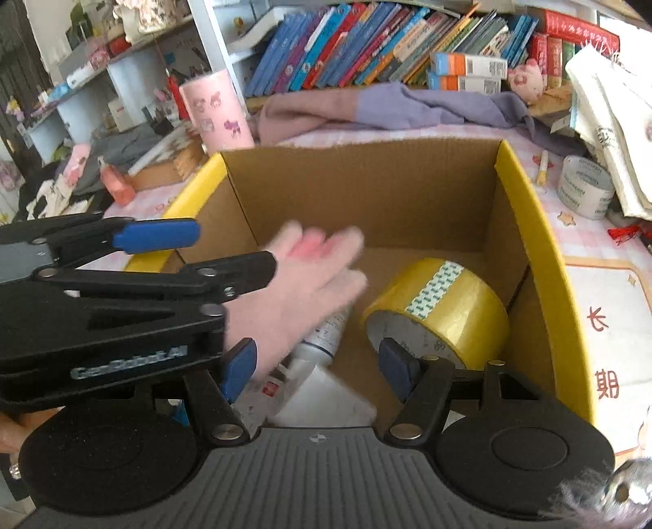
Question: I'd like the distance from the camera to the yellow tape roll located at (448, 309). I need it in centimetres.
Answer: Close to 14.0 cm.

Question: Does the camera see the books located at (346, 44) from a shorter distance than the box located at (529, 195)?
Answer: no

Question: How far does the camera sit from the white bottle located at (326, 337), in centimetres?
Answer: It's roughly 20.5 cm from the lens.

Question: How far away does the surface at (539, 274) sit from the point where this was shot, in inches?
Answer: 4.7 in from the camera.

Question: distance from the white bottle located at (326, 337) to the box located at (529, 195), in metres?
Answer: Best guess: 0.159 m.

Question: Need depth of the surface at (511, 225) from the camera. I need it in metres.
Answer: 0.170 m or so.

